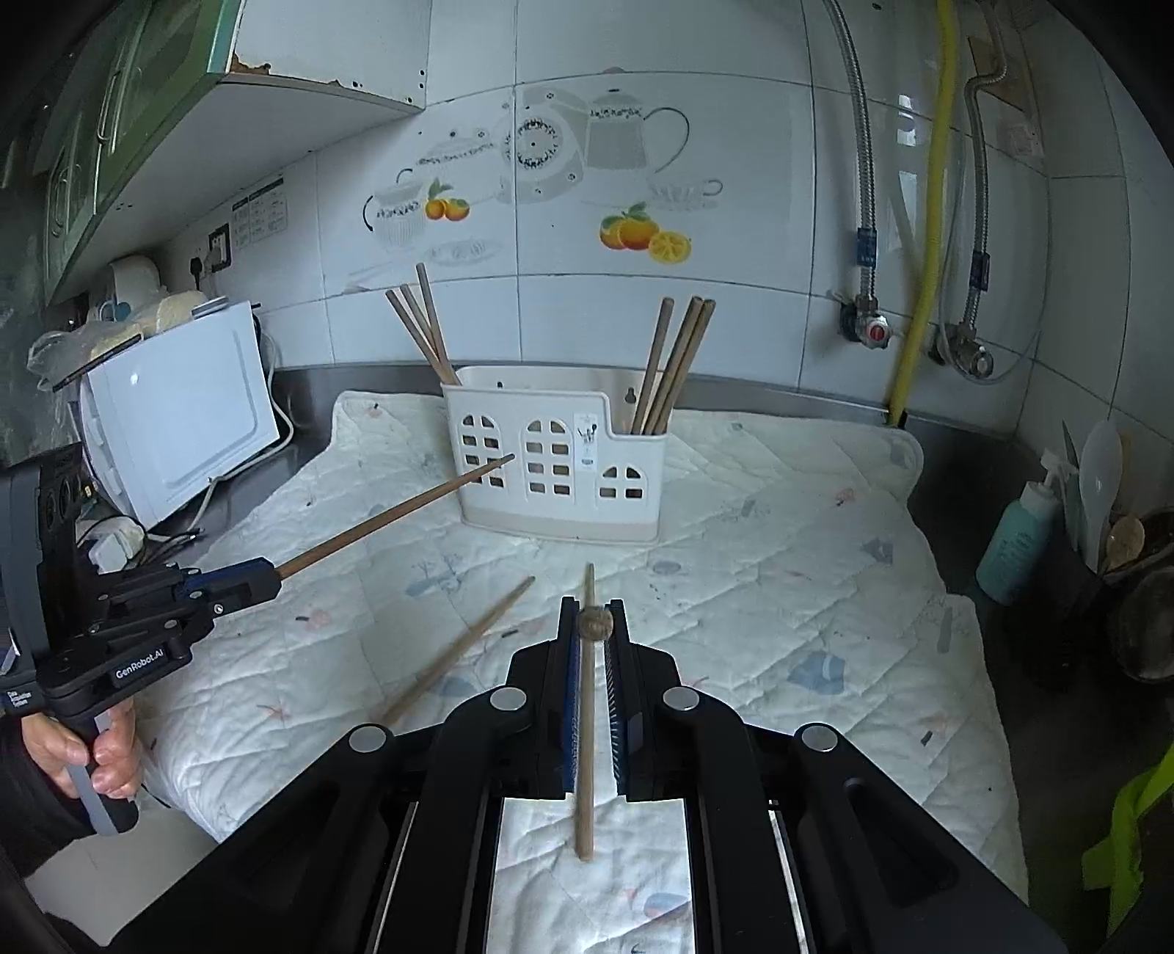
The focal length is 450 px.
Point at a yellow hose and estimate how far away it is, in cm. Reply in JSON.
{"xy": [899, 398], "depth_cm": 41.4}
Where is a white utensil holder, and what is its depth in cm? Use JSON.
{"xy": [580, 478], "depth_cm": 38.3}
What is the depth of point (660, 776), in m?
0.06
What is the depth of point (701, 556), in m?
0.39
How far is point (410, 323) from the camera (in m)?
0.34
